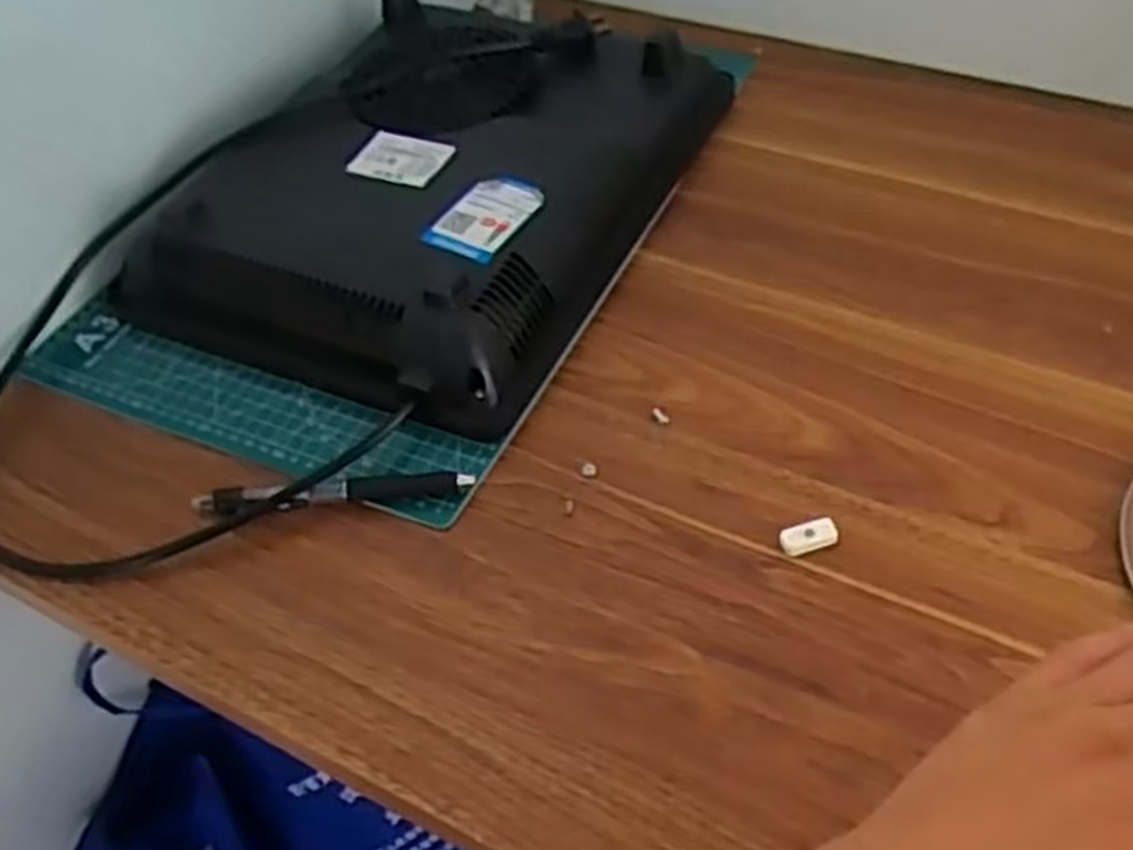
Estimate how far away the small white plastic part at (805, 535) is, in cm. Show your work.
Endpoints: (780, 546), (837, 528)
True size ≈ 2.8 cm
Size in the image = √((837 − 780)² + (546 − 528)²) = 60 px
Focal length ≈ 1020 px
Depth = focal length × true size / size in the image = 1020 × 2.8 / 60 = 47.6 cm
